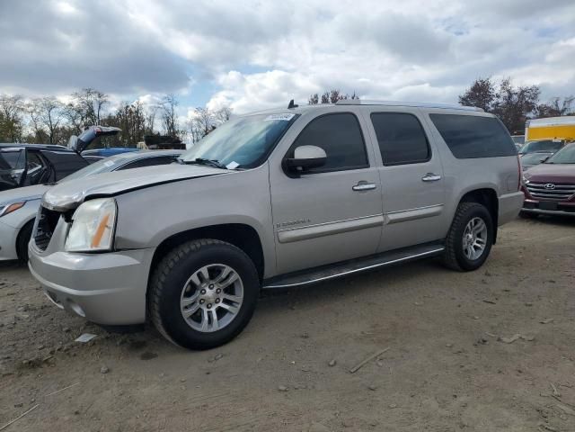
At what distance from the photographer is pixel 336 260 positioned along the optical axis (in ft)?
13.0

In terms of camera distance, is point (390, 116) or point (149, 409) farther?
point (390, 116)

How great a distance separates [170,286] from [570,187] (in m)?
7.73

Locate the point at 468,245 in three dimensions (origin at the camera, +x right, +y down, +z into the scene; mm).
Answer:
(2132, 344, 5051)

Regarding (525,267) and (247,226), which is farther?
(525,267)

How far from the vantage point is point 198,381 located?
2.84 metres

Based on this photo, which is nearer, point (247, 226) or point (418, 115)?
point (247, 226)

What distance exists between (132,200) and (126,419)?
1.36 metres

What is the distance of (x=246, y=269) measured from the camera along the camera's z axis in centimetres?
328

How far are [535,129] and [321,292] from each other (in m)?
15.9

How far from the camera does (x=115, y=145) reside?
144ft

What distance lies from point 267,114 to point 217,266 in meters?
1.68

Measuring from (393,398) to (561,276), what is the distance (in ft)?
11.0

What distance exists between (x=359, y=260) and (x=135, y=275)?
7.07 ft

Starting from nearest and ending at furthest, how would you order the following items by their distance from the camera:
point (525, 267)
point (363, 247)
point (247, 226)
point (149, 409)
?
point (149, 409)
point (247, 226)
point (363, 247)
point (525, 267)

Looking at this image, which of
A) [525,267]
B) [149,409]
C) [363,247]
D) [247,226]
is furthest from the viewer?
[525,267]

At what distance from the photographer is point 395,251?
4441 millimetres

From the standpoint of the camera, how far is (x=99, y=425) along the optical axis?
2.42m

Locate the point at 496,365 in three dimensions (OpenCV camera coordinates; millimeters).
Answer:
(1433, 1026, 2943)

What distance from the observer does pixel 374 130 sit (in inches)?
165

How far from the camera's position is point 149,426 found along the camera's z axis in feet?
7.87

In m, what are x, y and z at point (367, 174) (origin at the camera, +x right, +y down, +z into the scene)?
(0.75, -0.39, 4.01)

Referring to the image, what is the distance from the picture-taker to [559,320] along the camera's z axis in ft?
12.0
